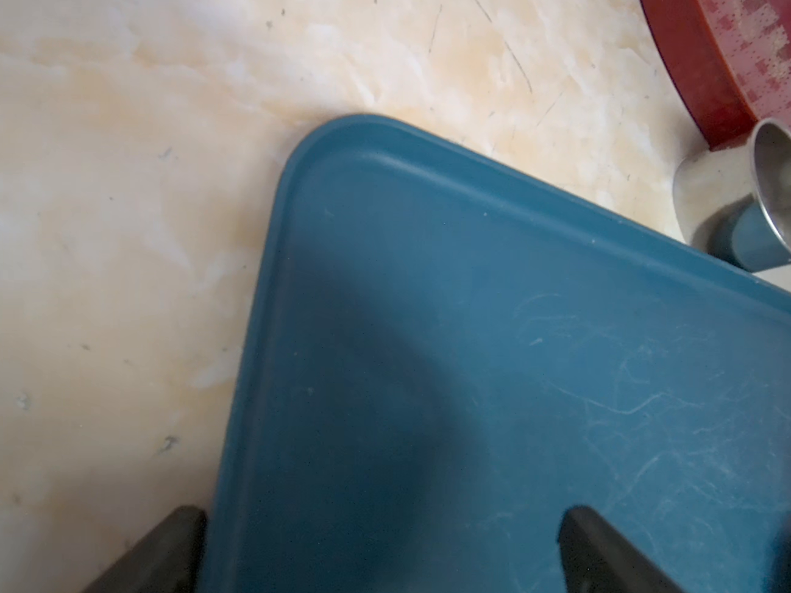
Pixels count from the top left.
### Does reaching the red round tray at [765, 36] mean moving the hand left or right?
1) left
2) right
2)

### Given the wrist camera frame, should the end effector be moved up or down to point directly at the red round tray at [765, 36]?
1) down
2) up
2)

### How far must the jaws travel forward to reach the level of the red round tray at [765, 36]?
1) 11.7 inches
2) 8.2 inches
3) 16.7 inches
4) 24.0 inches
1)

